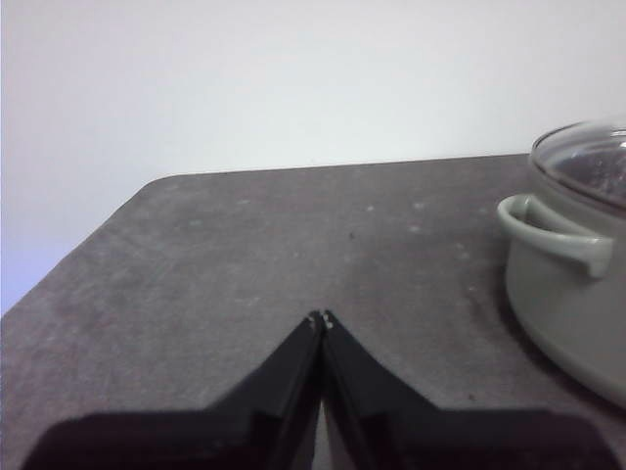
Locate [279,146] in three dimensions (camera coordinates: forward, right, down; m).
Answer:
(0.792, -0.073, -0.159)

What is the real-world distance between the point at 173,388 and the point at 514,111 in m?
0.688

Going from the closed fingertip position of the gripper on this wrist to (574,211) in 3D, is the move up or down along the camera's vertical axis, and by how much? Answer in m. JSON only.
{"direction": "up", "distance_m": 0.041}

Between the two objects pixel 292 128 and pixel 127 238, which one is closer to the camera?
pixel 127 238

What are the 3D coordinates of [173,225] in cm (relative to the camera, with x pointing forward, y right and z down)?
(61.3, -20.2, -1.3)

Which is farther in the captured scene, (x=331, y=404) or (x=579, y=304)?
(x=579, y=304)

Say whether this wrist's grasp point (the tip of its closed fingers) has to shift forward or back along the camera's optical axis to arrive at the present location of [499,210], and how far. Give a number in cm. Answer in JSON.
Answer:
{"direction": "forward", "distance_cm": 14.7}

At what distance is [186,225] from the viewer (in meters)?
0.610

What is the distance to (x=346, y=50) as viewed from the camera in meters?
0.723

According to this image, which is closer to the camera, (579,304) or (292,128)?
(579,304)

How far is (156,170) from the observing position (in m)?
0.805

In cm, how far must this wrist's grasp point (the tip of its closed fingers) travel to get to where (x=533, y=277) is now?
22.5

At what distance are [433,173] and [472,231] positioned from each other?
0.699ft

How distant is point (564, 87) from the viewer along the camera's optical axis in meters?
0.733

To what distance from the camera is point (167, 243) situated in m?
0.565

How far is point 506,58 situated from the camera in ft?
2.358

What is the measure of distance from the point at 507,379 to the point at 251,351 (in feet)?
0.644

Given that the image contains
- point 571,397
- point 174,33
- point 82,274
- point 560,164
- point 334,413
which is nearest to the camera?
point 334,413

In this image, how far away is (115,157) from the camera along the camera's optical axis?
0.791 meters

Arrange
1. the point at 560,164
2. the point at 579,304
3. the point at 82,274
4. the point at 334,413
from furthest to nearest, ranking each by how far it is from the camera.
the point at 82,274
the point at 560,164
the point at 579,304
the point at 334,413

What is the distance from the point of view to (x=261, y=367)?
9.6 centimetres

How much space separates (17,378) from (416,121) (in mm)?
659

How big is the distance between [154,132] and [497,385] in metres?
0.682

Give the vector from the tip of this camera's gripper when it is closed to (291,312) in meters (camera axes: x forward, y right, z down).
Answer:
(0.276, -0.026, 0.045)

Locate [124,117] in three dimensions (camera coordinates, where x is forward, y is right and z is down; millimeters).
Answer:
(765, -335, -201)

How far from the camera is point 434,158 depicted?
2.597 feet

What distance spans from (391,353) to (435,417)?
30.6 centimetres
